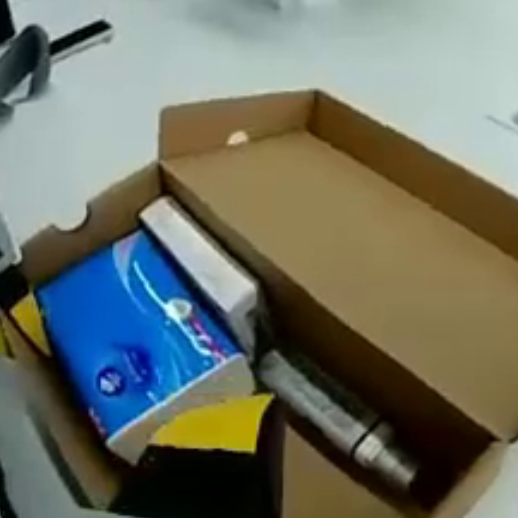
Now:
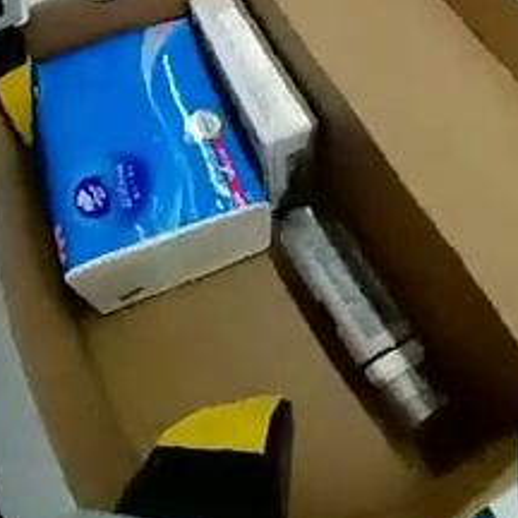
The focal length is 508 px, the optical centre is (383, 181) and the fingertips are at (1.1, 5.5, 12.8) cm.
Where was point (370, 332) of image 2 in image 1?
[347, 427]
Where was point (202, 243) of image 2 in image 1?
[202, 394]
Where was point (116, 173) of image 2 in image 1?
[124, 360]
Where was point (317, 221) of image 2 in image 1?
[284, 358]
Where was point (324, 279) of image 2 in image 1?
[301, 398]
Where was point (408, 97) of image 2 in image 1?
[320, 243]
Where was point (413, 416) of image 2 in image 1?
[402, 479]
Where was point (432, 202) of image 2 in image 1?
[351, 316]
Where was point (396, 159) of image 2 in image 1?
[321, 294]
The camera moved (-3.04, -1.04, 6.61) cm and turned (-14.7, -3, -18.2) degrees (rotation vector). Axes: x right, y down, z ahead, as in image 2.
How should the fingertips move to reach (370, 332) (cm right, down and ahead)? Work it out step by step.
Same point in image 1: (347, 427)
Lens distortion: too large to triangulate
Estimated depth ≈ 21.6 cm
Right of the camera ≈ -0.6 cm
Down from the camera ≈ 6.6 cm
Offset = (right, down, depth) - fingertips = (-0.6, 6.6, 21.6) - (1.1, 5.5, 12.8) = (-1.7, 1.1, 8.8) cm
Would the fingertips close on that exact spot? no
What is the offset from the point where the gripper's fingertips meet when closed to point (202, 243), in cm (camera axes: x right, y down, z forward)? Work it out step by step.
Same point in image 1: (202, 394)
Lens distortion: too large to triangulate
Estimated depth ≈ 21.3 cm
Right of the camera ≈ -8.0 cm
Down from the camera ≈ 2.7 cm
Offset = (right, down, depth) - fingertips = (-8.0, 2.7, 21.3) - (1.1, 5.5, 12.8) = (-9.1, -2.8, 8.5) cm
Would the fingertips close on that exact spot? no
